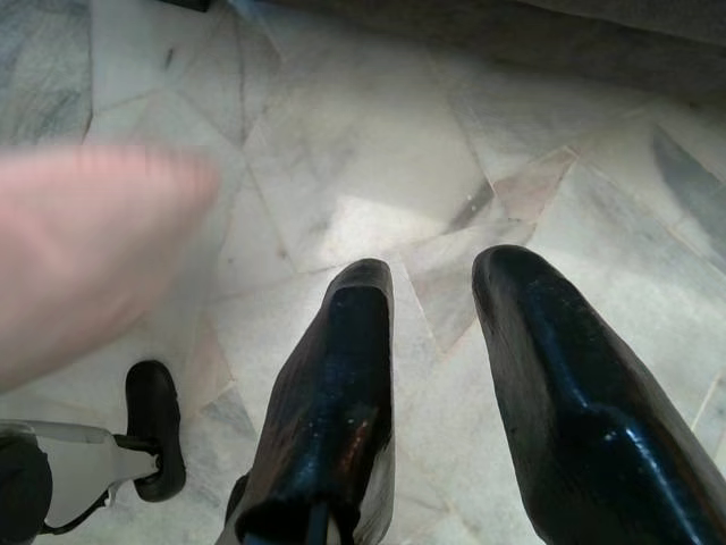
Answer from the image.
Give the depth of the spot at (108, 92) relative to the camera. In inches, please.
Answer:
29.4
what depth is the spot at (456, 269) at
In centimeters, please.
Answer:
68.7
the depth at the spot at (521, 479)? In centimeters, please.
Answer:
7.6
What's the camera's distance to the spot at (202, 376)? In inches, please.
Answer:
26.1
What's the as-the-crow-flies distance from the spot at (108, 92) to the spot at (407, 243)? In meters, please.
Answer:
0.547
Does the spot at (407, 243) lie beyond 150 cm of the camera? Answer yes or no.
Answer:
no
